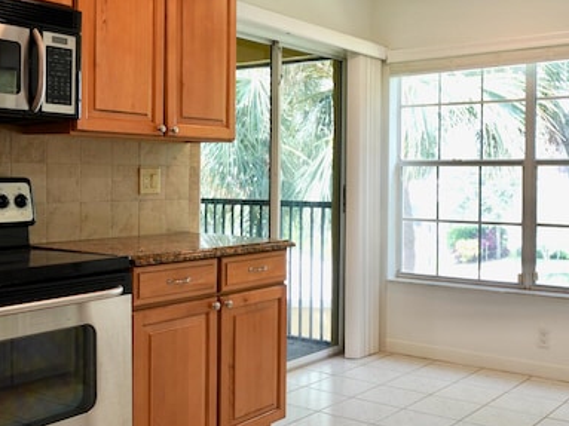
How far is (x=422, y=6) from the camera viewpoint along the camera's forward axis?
4618 mm

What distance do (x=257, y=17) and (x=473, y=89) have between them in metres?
1.54

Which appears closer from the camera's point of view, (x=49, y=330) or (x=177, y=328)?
(x=49, y=330)

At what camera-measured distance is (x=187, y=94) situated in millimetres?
3049

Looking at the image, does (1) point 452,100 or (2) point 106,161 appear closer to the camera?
(2) point 106,161

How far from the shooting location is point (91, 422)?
2.35 meters

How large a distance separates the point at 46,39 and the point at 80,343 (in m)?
1.05

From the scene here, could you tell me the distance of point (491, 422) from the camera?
343cm

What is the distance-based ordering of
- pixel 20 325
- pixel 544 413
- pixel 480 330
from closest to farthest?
1. pixel 20 325
2. pixel 544 413
3. pixel 480 330

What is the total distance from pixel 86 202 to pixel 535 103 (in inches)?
107

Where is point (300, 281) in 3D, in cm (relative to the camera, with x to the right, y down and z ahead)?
(11, 45, 465)

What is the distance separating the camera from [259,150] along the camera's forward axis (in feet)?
13.7

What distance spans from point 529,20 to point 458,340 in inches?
81.1

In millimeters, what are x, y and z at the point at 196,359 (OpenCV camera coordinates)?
(-337, 566, 2755)

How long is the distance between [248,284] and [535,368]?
2175mm

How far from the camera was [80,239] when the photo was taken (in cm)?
299

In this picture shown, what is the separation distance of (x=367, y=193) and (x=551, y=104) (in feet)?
4.21

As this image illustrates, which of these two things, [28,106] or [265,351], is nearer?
[28,106]

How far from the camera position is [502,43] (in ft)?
13.9

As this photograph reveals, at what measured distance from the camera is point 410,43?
469 centimetres

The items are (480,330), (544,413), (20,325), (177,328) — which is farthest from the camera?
(480,330)

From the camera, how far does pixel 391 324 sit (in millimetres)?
4855

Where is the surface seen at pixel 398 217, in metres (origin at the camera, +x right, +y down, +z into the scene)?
(0.79, 0.03, 4.83)
